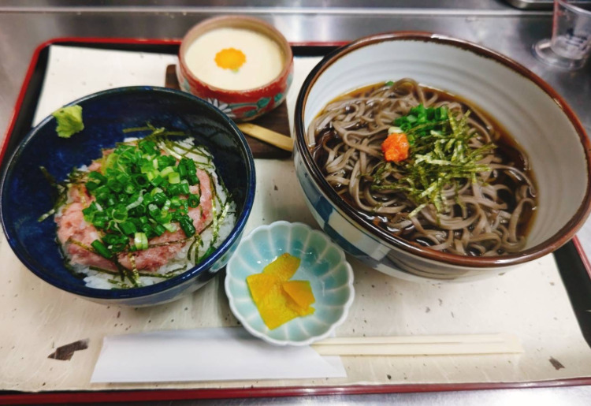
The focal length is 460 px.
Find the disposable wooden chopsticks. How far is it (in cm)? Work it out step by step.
Location: (420, 345)
Edge pixels: (313, 347), (519, 344)
Span in pixels = √((519 - 313)² + (347 - 344)²) = 206 px
Actual span ≈ 10.6 cm
Distance = focal length × actual span / span in pixels = 460 × 10.6 / 206 = 23.7 cm
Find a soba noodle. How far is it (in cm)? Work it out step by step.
Location: (461, 201)
Edge pixels: (314, 119), (527, 225)
Span in pixels = √((527 - 314)² + (225 - 119)²) = 238 px
Actual span ≈ 13.2 cm
Distance = focal length × actual span / span in pixels = 460 × 13.2 / 238 = 25.5 cm
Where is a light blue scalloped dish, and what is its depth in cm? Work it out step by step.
Location: (310, 269)
Edge pixels: (236, 251), (347, 311)
Span in pixels = √((347 - 236)² + (311 - 251)²) = 126 px
Actual span ≈ 7.0 cm
Distance = focal length × actual span / span in pixels = 460 × 7.0 / 126 = 25.6 cm
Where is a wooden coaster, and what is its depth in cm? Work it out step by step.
Location: (265, 121)
Edge pixels: (166, 72), (291, 153)
Span in pixels = √((291 - 166)² + (153 - 72)²) = 149 px
Actual span ≈ 10.0 cm
Distance = focal length × actual span / span in pixels = 460 × 10.0 / 149 = 30.9 cm
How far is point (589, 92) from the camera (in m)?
0.417
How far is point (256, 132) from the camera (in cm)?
30.2
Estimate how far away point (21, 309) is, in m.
0.236
